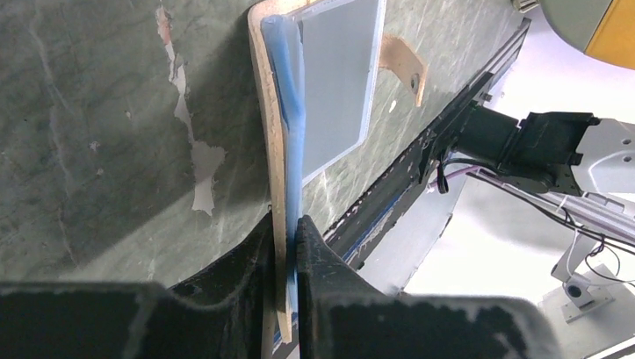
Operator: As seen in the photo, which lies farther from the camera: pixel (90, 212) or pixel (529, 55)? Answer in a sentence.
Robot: Comparing pixel (529, 55) and pixel (90, 212), the more distant object is pixel (529, 55).
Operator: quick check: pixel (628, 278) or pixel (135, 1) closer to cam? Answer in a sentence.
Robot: Of the two, pixel (628, 278) and pixel (135, 1), the one nearest the camera is pixel (135, 1).
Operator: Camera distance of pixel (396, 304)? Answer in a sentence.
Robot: The z-distance from the camera to pixel (396, 304) is 3cm.
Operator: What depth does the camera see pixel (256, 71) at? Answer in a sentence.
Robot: The camera is separated from pixel (256, 71) by 14cm.
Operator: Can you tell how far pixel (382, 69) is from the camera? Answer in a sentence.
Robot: Measured from the camera, pixel (382, 69) is 24cm away.
